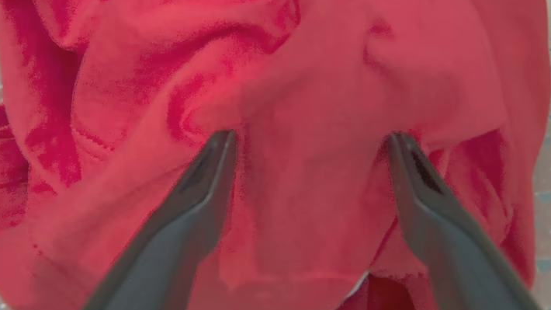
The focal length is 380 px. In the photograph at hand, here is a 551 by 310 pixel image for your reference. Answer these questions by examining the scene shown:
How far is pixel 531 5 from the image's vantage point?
15.3cm

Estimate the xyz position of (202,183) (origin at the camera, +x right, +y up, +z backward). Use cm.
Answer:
(-1.6, -0.6, -8.8)

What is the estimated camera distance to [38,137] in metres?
0.117

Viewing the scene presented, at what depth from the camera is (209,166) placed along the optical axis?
0.093 meters

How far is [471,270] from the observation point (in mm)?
68

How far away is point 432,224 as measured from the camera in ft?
0.255

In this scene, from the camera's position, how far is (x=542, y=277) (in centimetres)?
14.1

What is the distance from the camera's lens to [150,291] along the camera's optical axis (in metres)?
0.069

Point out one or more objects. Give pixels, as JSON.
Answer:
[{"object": "clothing", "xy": [285, 35]}]

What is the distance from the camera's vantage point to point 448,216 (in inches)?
3.03
